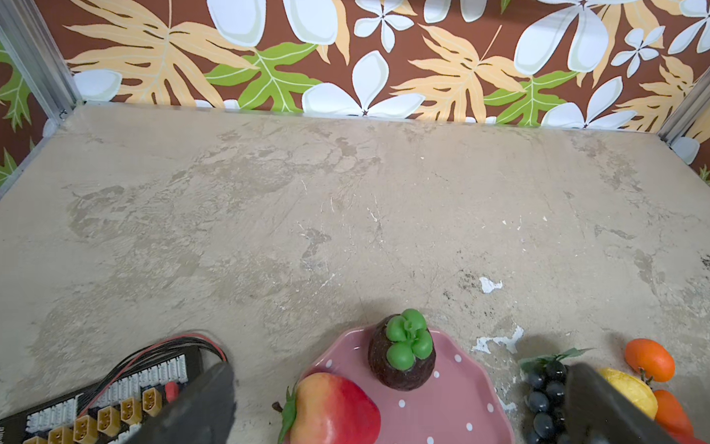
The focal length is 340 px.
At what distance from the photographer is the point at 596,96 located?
63.1 cm

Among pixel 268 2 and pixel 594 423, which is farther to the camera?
pixel 268 2

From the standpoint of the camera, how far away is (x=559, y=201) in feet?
1.667

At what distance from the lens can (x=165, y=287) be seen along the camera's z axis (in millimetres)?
385

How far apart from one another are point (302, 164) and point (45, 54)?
1.251 feet

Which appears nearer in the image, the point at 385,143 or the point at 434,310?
the point at 434,310

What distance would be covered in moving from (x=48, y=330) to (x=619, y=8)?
869mm

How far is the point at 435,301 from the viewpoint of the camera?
391 mm

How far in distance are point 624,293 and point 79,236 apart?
2.170 feet

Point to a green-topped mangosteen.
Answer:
(402, 353)

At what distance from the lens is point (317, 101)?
0.616 m

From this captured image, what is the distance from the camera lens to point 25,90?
53.0 centimetres

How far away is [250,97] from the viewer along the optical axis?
607 mm

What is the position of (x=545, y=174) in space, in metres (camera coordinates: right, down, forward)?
(0.336, -0.079, 0.548)

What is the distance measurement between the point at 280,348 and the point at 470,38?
1.728 feet

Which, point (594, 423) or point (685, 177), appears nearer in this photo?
point (594, 423)

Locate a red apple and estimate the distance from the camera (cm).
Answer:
(332,418), 26.2 cm

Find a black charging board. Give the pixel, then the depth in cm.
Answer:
[78, 432], 28.8 cm

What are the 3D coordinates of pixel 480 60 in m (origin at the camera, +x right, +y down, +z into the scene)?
(0.229, -0.275, 0.568)

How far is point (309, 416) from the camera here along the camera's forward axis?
0.861ft
